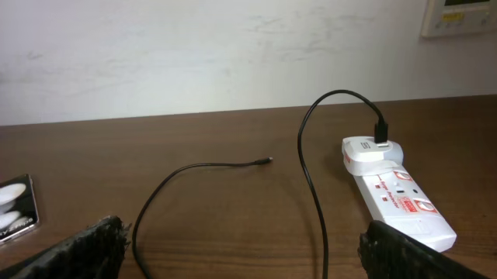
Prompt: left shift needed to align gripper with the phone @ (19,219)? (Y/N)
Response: Y

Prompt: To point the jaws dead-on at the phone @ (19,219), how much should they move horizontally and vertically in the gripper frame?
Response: The gripper should go 0.327 meters to the left and 0.184 meters down.

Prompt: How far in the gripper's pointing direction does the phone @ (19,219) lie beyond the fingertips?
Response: 0.204 meters more.

